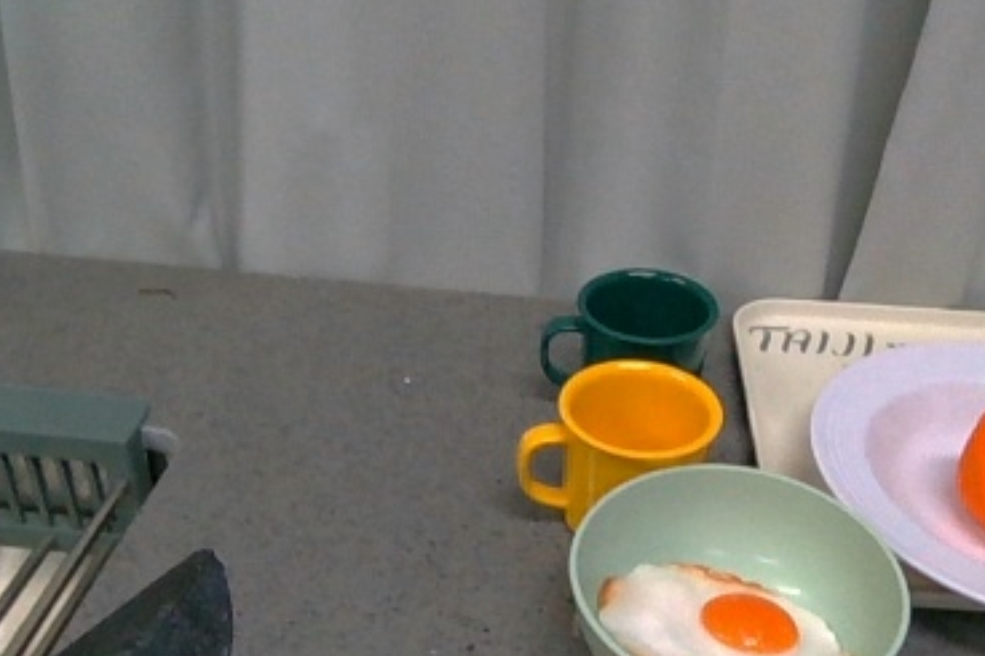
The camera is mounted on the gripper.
measured fingertip distance to the pale green bowl at 633,536 = 14.3 in
